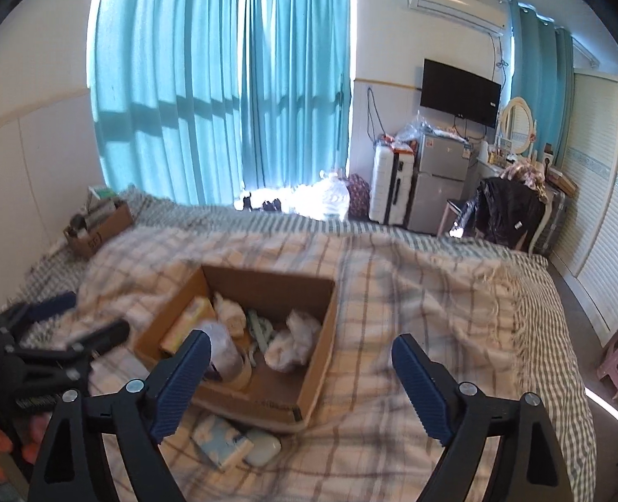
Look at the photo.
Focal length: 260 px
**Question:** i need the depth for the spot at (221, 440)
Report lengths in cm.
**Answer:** Around 21.7 cm.

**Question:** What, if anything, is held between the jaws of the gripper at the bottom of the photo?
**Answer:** The gripper at the bottom is open and isn't holding anything.

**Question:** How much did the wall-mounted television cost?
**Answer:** Can't tell from the photo.

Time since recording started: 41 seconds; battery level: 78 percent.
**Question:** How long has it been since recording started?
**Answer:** 41 seconds

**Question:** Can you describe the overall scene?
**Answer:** A bedroom is seen from above a bed covered with a plaid, fringed blanket, with an open cardboard box of assorted items on it. Behind the bed are bright teal curtains, a suitcase, a small fridge and a television on the wall. Black gripper parts with blue pads reach in from the bottom and left edges.

